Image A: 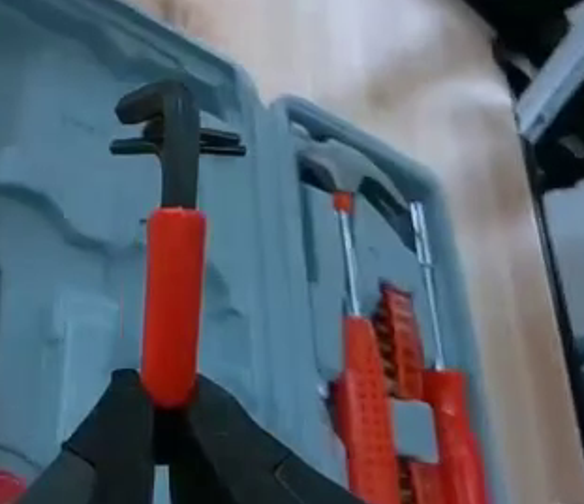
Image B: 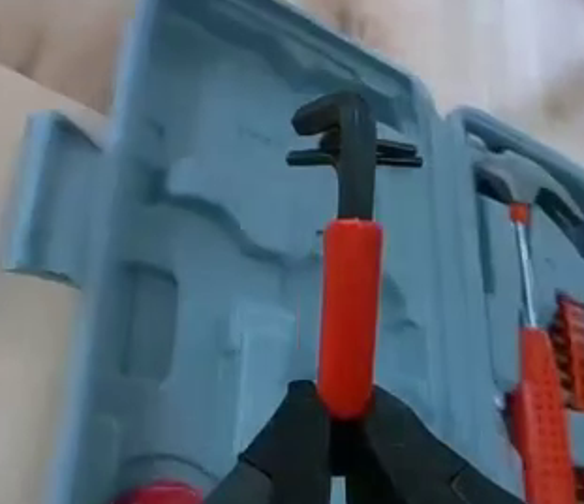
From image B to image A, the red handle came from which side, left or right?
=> right
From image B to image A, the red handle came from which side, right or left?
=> right
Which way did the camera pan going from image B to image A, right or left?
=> right
